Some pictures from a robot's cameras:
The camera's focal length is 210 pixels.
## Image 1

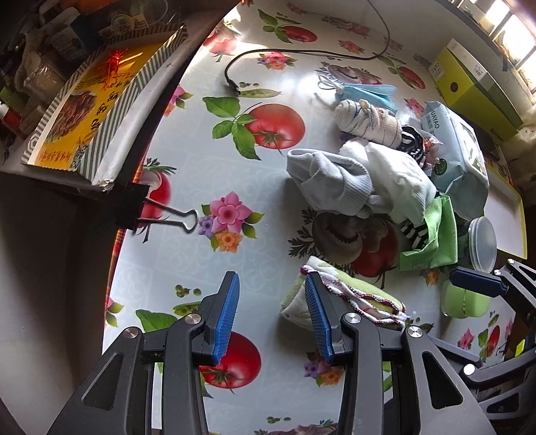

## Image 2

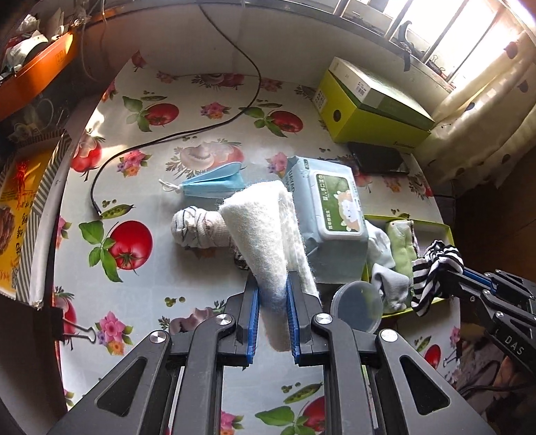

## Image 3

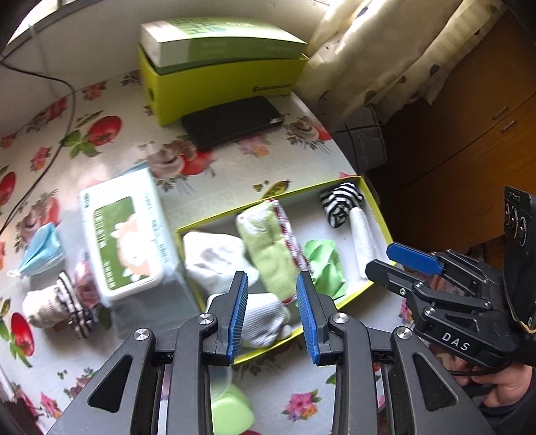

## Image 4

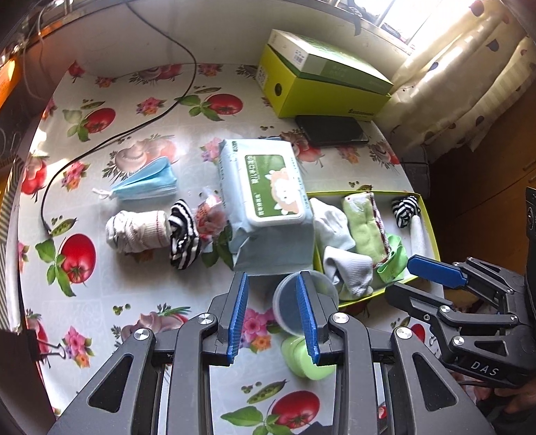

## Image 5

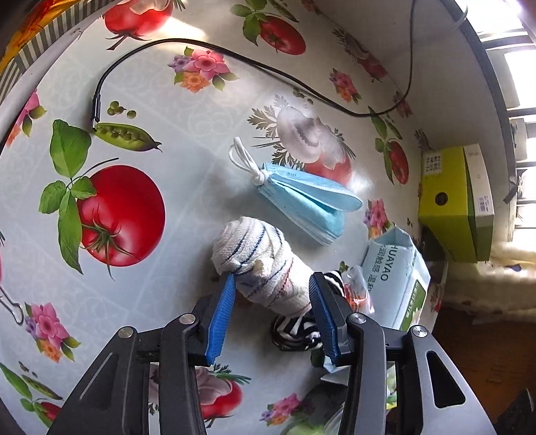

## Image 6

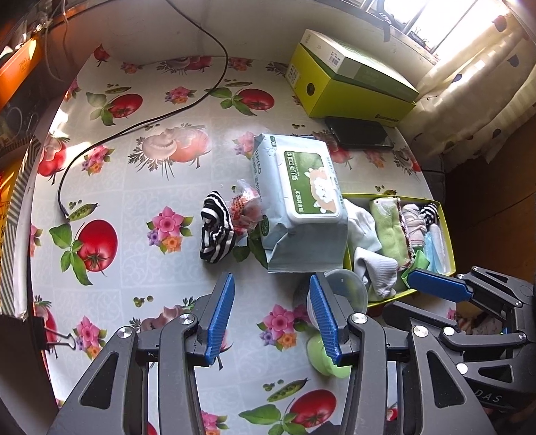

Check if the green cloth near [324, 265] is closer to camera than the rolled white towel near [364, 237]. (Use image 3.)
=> yes
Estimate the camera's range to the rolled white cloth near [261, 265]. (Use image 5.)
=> It's roughly 4.6 in from the lens.
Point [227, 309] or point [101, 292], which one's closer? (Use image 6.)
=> Point [227, 309] is closer.
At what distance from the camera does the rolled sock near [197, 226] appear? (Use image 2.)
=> It's roughly 9.1 in from the lens.
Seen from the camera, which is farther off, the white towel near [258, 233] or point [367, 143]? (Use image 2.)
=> I'd go with point [367, 143].
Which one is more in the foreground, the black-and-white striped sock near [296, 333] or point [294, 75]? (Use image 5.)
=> The black-and-white striped sock near [296, 333] is nearer the lens.
